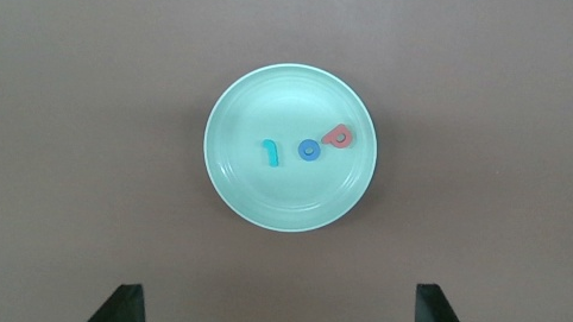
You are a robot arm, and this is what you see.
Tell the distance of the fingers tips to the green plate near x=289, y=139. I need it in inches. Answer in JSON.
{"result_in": 15.2}
